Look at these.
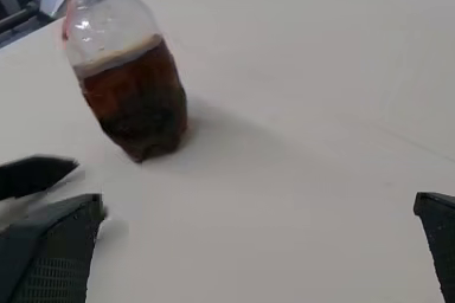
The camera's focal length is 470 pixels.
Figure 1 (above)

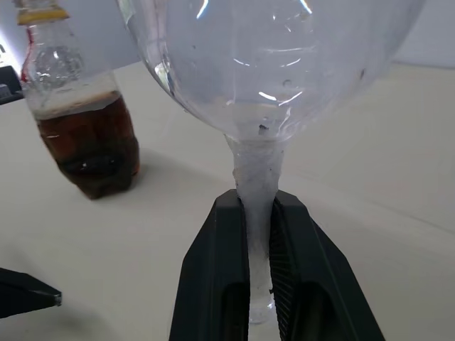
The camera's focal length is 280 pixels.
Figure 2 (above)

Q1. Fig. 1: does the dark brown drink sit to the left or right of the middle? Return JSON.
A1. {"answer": "left"}

